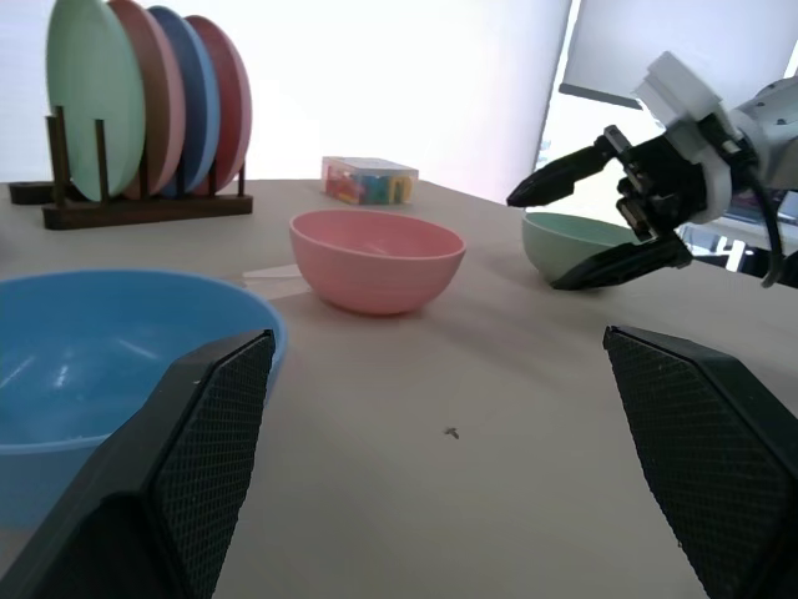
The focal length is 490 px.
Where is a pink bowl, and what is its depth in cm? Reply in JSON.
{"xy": [408, 258], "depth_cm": 32.1}
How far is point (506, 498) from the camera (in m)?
0.207
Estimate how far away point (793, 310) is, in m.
0.505
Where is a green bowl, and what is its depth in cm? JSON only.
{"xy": [557, 240], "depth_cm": 42.3}
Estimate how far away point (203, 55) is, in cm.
46.9
